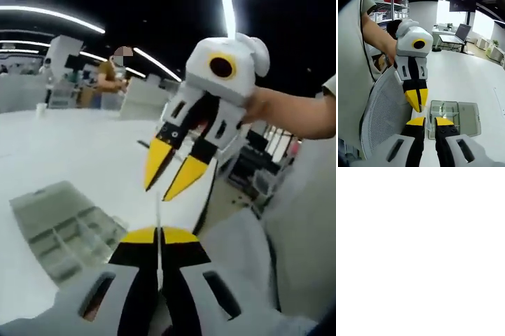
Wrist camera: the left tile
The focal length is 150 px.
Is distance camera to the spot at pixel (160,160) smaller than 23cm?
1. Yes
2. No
1. Yes

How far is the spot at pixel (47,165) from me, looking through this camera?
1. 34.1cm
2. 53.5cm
1. 34.1cm

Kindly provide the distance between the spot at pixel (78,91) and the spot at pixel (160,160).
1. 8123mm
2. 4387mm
2. 4387mm

